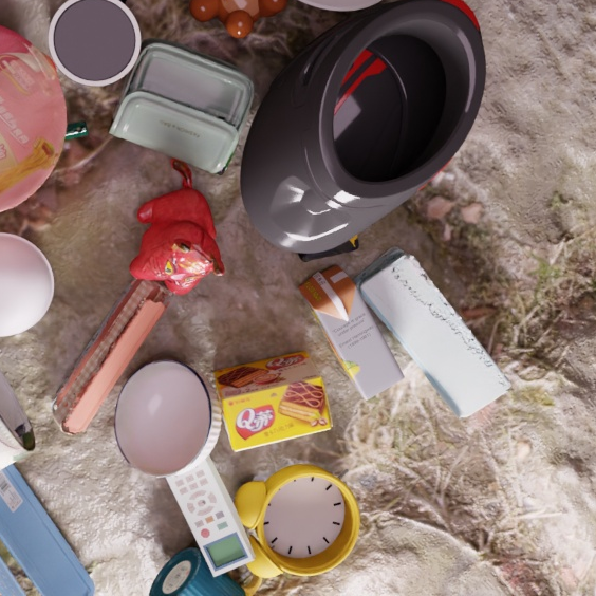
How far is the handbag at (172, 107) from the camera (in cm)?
94.0
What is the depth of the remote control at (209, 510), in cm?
103.3
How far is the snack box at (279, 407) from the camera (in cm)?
100.8
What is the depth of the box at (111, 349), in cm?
100.9
